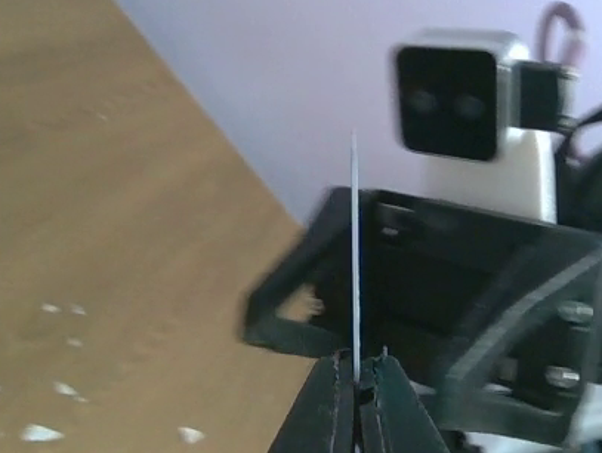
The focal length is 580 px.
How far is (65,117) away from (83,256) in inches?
5.84

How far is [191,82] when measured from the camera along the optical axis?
78.5 centimetres

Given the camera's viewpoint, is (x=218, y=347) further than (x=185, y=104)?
No

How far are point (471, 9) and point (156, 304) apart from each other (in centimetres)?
45.7

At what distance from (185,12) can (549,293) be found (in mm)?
696

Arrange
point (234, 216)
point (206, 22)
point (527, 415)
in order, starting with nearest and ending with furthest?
point (527, 415) < point (234, 216) < point (206, 22)

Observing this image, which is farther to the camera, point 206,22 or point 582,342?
point 206,22

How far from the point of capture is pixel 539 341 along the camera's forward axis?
0.18m

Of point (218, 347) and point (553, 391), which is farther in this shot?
point (218, 347)

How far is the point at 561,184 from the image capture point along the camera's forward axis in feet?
0.86

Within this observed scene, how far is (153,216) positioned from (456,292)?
42.9cm

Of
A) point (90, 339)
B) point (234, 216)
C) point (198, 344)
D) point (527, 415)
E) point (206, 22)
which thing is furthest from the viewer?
point (206, 22)

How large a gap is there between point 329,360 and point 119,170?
1.732 ft

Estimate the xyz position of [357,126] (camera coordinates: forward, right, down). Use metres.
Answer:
(0.734, 0.073, -0.128)

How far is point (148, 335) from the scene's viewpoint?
20.09 inches

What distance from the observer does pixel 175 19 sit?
75.6cm

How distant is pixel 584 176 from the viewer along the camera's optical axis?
255mm

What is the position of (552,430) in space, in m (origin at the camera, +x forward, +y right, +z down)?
(0.172, 0.076, 0.061)

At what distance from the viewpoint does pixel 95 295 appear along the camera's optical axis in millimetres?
492

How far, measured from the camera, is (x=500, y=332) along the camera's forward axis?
14.3 centimetres

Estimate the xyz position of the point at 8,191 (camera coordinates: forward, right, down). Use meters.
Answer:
(0.481, -0.232, -0.029)

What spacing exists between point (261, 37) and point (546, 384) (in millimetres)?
633

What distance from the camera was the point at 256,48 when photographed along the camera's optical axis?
734mm
